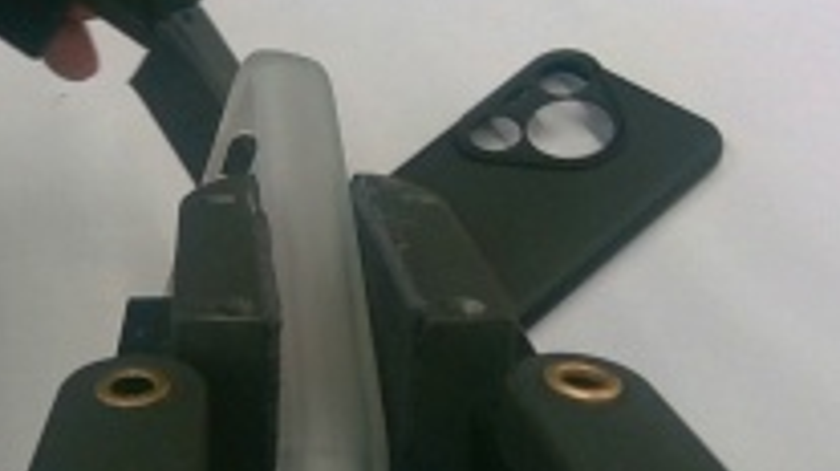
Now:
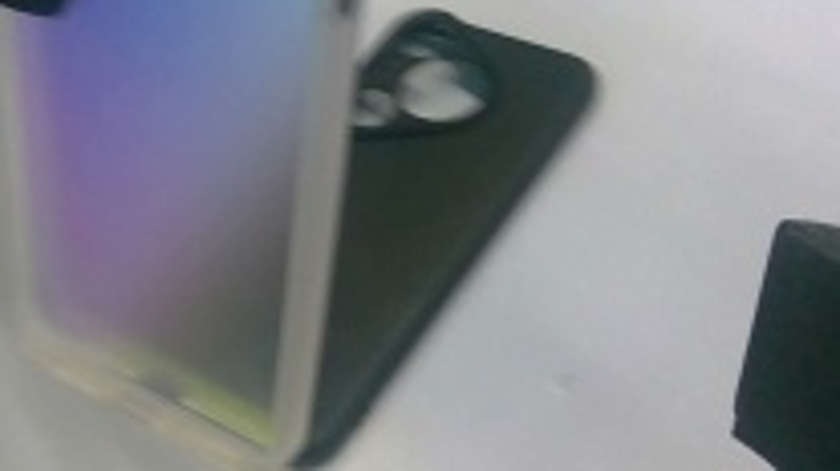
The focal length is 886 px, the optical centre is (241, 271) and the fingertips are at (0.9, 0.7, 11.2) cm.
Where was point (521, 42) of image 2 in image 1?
[653, 96]
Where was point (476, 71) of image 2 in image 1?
[604, 115]
